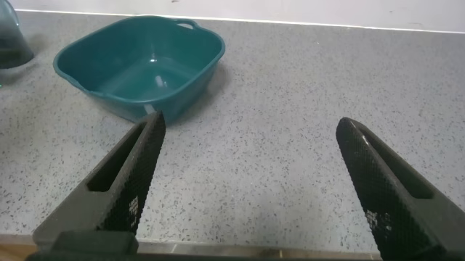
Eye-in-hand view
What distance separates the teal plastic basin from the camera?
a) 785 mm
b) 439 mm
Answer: b
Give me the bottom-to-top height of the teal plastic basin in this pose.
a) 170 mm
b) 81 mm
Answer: b
